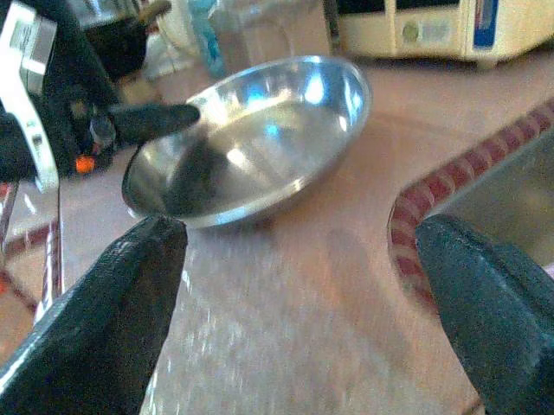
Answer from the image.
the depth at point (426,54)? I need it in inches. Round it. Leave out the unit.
14

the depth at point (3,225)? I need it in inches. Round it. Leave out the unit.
12

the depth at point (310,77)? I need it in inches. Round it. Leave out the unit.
11

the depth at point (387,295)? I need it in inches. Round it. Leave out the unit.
6

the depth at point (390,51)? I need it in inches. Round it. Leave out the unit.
16

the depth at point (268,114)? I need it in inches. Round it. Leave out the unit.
12

